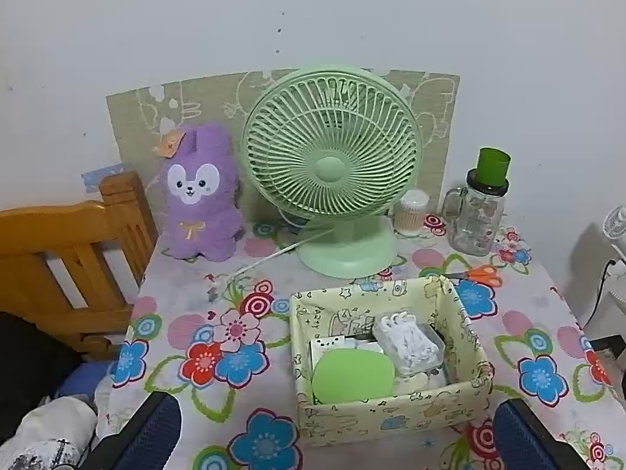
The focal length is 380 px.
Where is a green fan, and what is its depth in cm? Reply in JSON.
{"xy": [331, 143], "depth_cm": 38.8}
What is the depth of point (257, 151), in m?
0.421
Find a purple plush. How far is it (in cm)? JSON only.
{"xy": [199, 179], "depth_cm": 54.4}
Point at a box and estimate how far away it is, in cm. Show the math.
Pixel: (349, 309)
Opposite edges: (377, 281), (400, 432)
Size in pixels = √((400 - 377)² + (432 - 281)²) = 153 px
Physical size ≈ 17.5 cm
Distance = focal length · physical size / size in pixels = 380 · 17.5 / 153 = 43.5 cm
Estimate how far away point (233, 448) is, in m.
0.391
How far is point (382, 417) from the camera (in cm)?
35.4
